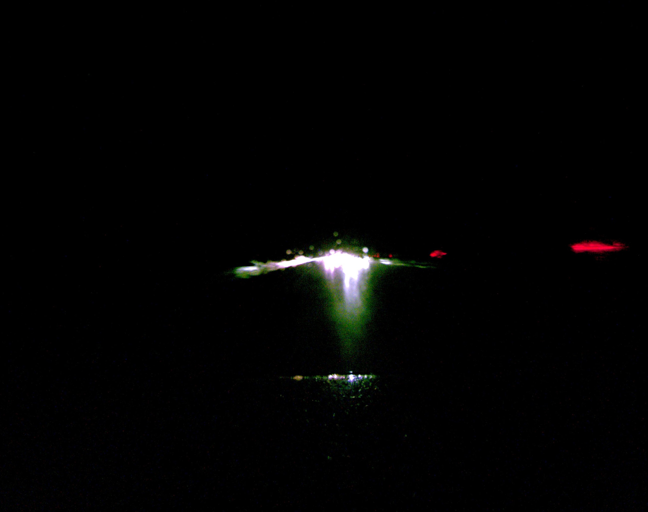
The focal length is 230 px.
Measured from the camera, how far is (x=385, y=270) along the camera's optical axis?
2285 cm

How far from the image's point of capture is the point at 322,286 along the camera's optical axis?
12.5m

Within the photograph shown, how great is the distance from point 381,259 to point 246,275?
38.0 metres

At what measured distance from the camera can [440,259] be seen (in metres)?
22.6

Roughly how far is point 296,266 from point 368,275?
1897 cm

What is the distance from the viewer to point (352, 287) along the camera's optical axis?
38.1 ft

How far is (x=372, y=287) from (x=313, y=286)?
3271 mm

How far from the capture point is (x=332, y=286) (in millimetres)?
12575

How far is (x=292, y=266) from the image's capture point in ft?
108

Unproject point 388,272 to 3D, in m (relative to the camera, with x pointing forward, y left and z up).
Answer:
(19.71, -5.50, -1.22)

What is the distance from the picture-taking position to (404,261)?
33.0m

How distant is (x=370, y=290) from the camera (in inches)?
418

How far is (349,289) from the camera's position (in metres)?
11.1

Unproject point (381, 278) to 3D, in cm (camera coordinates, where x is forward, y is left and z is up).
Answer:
(1562, -389, -135)

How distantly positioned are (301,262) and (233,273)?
107 ft

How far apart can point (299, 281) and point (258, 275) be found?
11.7ft

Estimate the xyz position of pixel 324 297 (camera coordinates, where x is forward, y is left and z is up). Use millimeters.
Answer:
(9251, 32, -1597)
